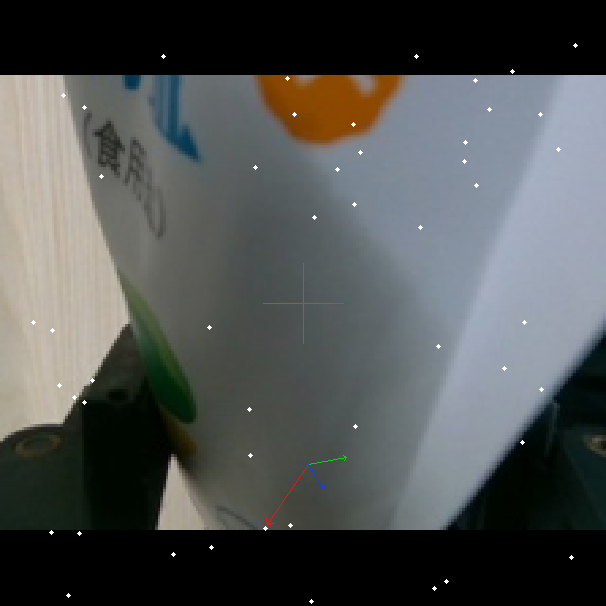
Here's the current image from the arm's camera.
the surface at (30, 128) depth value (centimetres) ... 22
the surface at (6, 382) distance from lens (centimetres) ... 20
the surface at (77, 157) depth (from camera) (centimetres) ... 26
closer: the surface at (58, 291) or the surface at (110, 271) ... surface at (58, 291)
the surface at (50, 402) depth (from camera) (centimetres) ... 23
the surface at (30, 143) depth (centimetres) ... 22
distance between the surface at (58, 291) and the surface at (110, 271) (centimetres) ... 6
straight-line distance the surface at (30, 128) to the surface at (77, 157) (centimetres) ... 4
